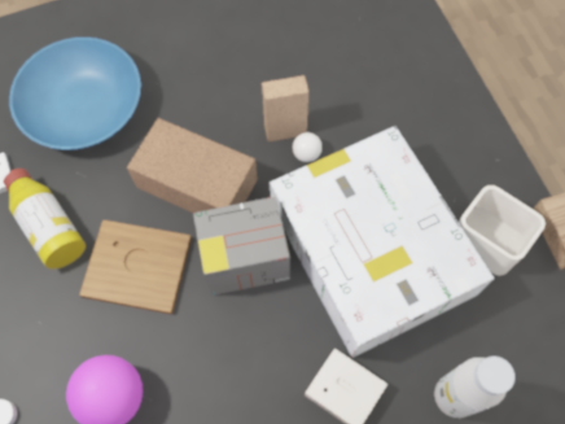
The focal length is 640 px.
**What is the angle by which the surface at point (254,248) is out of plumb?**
approx. 90 degrees

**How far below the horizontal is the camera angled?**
approx. 67 degrees

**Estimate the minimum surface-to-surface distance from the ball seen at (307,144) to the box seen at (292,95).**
approx. 0.4 inches

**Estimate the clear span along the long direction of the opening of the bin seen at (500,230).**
approx. 2.6 inches

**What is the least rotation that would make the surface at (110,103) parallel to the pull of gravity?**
approx. 87 degrees

